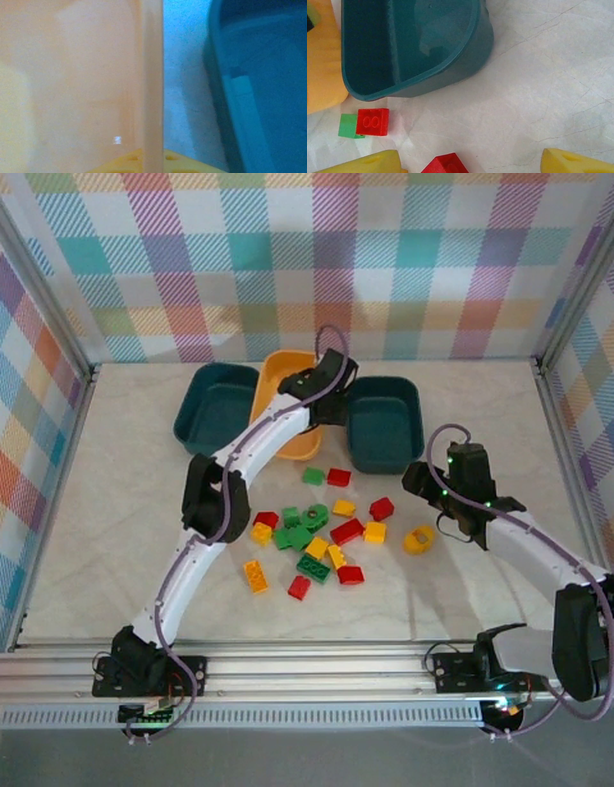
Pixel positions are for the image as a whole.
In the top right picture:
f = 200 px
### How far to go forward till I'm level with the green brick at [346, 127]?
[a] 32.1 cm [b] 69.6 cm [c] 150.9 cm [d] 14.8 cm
[d]

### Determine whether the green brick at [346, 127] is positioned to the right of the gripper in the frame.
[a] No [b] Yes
[a]

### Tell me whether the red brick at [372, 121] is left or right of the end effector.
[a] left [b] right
[a]

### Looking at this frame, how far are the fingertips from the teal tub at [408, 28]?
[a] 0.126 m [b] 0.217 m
[b]

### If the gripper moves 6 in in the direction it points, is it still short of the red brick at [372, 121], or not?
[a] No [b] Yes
[a]

